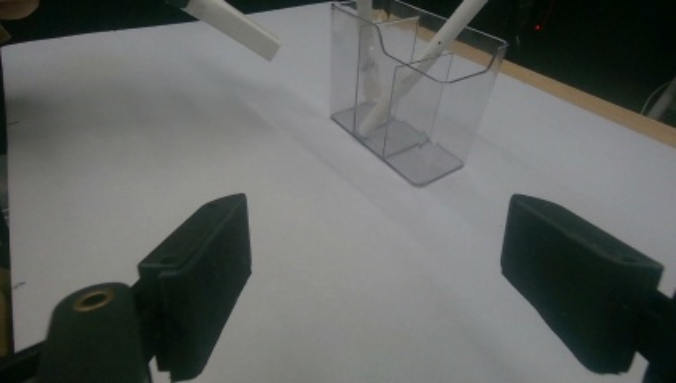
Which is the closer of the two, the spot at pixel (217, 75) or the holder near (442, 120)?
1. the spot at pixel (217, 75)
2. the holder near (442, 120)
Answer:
2
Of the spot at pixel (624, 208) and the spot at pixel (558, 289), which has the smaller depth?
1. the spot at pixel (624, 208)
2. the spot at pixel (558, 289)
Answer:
2
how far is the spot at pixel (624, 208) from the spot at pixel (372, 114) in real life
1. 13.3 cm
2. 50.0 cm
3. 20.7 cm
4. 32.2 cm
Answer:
3
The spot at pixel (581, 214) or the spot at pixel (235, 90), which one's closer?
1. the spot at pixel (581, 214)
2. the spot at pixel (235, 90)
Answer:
1
